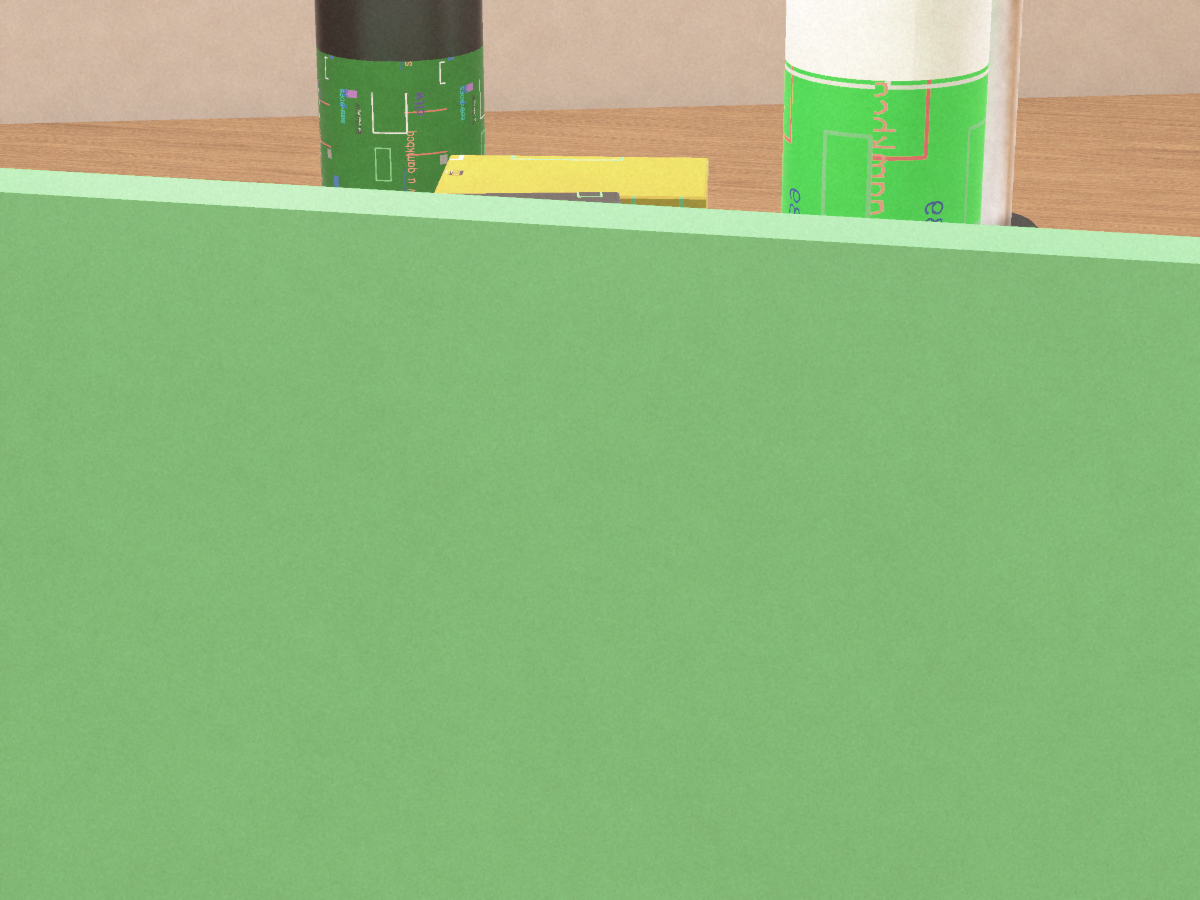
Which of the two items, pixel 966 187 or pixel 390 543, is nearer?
pixel 390 543

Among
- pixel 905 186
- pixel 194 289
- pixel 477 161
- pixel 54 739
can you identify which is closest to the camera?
pixel 194 289

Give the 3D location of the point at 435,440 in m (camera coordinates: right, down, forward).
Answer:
(-0.036, -0.002, 0.576)

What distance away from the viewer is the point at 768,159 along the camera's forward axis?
424.5 cm

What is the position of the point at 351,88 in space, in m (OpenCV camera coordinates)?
(-0.111, -0.161, 1.162)

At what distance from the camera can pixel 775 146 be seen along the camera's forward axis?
432.7 centimetres

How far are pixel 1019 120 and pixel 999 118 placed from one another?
3.28 metres

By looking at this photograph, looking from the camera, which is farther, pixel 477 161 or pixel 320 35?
pixel 320 35

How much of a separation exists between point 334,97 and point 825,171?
0.23 meters

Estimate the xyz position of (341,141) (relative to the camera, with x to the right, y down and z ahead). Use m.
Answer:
(-0.117, -0.139, 1.175)

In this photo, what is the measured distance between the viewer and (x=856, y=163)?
110.6 cm

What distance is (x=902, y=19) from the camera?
108.2 cm

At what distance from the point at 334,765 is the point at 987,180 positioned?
763 millimetres

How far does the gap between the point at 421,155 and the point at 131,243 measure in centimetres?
60.0

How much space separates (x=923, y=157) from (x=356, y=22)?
0.26 metres

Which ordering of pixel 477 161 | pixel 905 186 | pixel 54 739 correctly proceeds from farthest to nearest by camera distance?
pixel 905 186, pixel 477 161, pixel 54 739

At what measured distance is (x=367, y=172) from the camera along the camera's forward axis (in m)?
1.17

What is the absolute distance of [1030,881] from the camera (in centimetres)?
58.0

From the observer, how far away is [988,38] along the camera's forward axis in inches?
43.94

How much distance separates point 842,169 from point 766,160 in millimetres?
3153

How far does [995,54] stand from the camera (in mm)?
1276

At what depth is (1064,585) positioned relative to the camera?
55.4 cm
